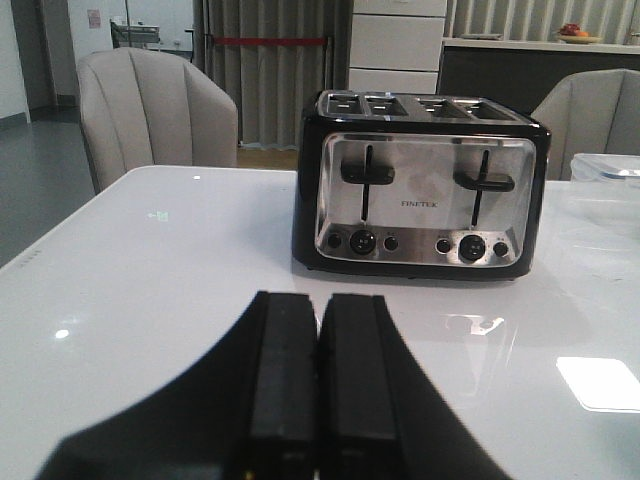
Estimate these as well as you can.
[request] For the spot at pixel (x=169, y=314) and the spot at pixel (x=432, y=106), whose distance to the camera is larger?
[reply] the spot at pixel (x=432, y=106)
[request] Is the spot at pixel (x=326, y=142) in excess of 90 centimetres from the lens? Answer yes or no.
[reply] no
[request] Quick one: depth of the spot at pixel (x=609, y=420), in cm?
[reply] 35.9 centimetres
